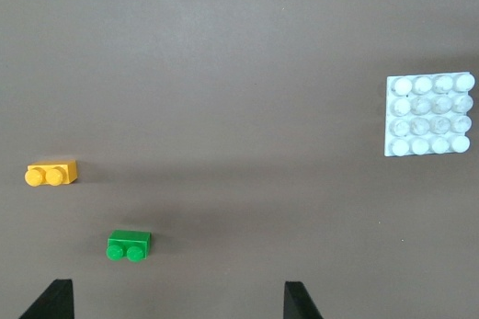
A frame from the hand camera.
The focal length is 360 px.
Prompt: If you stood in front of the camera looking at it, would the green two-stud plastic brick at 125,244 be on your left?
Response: No

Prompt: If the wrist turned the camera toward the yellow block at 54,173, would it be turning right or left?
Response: Left

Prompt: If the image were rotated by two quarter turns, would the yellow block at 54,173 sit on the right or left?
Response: Right

